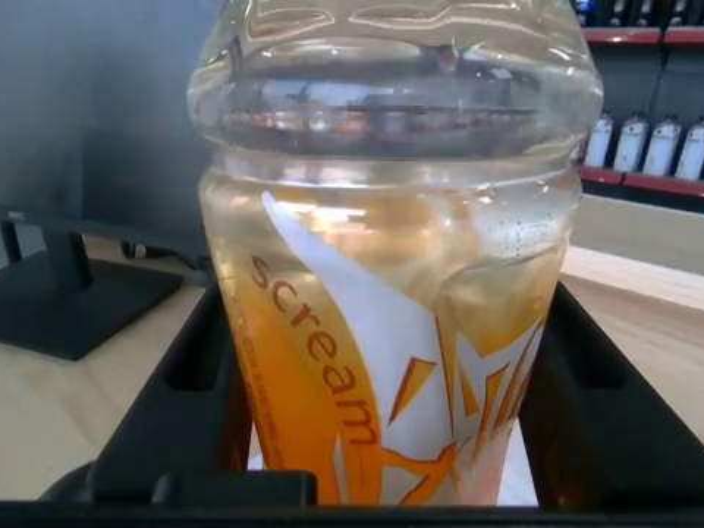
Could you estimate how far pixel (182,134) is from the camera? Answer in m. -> 0.331 m
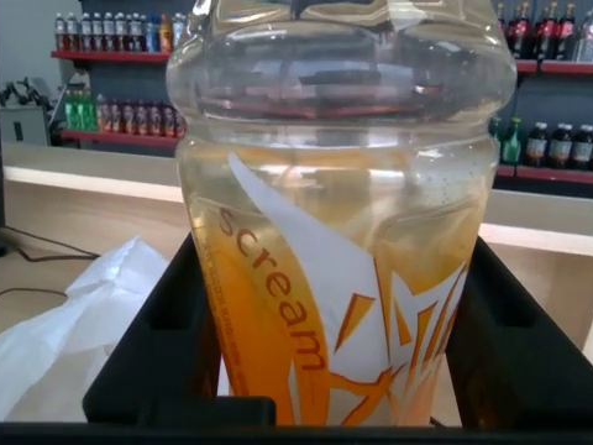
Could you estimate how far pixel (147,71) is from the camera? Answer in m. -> 2.188 m
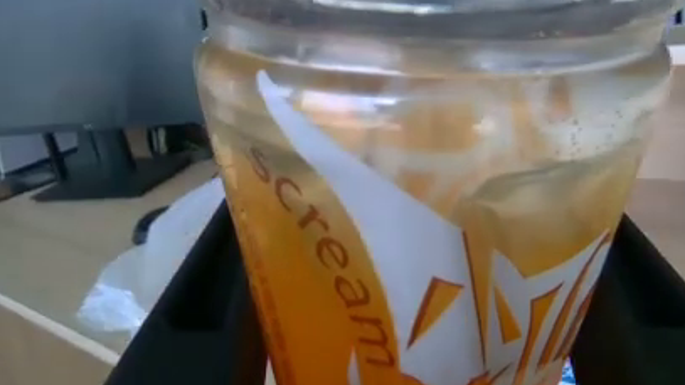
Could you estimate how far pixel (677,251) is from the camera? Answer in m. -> 0.446 m
